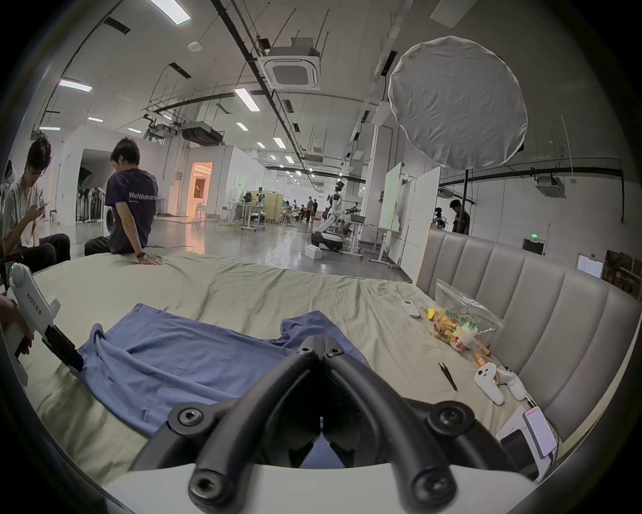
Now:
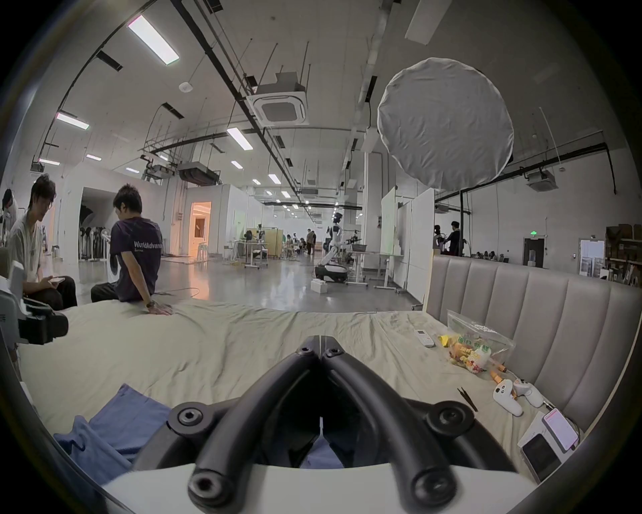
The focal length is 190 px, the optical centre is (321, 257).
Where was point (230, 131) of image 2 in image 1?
[237, 91]
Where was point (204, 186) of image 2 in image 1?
[207, 146]
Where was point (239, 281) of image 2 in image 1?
[235, 242]
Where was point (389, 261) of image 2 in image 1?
[386, 236]
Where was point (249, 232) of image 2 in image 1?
[248, 194]
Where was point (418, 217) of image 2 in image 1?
[420, 197]
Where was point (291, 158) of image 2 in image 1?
[298, 124]
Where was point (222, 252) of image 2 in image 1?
[220, 213]
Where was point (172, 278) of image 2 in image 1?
[168, 237]
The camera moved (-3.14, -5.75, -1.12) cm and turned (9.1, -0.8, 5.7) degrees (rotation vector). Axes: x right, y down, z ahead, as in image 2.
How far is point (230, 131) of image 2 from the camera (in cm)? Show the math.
Match in image 1: (237, 91)
Lens distortion: too large to triangulate
Depth by eye ≈ 346.5 cm
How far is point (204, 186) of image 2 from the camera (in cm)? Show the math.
Match in image 1: (207, 146)
Lens distortion: too large to triangulate
Depth by eye ≈ 638.9 cm
